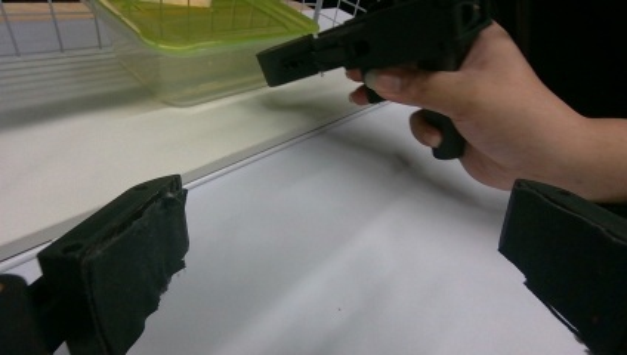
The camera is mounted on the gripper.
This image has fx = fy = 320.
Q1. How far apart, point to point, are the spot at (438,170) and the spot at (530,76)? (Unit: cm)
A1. About 11.3cm

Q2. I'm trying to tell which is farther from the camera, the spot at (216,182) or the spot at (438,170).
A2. The spot at (438,170)

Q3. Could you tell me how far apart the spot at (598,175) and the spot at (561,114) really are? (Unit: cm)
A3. About 4.2cm

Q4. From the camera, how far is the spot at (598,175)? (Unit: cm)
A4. About 18.4cm

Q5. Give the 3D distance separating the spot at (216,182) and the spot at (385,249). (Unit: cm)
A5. About 11.5cm

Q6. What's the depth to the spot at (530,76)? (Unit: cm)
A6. About 18.2cm

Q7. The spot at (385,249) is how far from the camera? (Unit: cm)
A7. About 20.0cm

